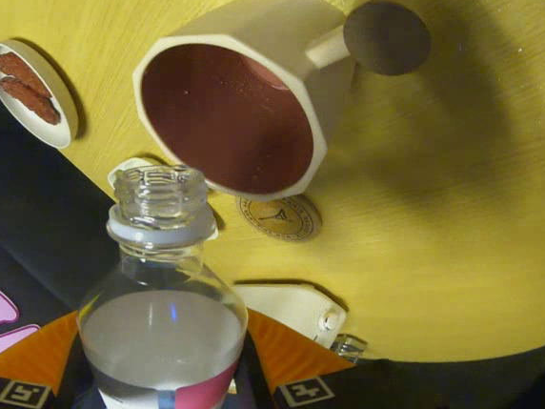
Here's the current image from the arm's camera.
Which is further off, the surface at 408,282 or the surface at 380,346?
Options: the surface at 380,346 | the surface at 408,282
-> the surface at 380,346
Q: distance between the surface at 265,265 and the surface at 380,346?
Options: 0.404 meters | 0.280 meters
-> 0.404 meters
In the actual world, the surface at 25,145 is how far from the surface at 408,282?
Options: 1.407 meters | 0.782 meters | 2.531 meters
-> 0.782 meters
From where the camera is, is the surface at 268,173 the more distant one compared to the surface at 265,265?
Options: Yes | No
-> No
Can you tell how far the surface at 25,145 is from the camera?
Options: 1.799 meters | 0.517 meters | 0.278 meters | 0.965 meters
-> 0.517 meters
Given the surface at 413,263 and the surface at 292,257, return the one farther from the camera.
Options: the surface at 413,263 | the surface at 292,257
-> the surface at 292,257
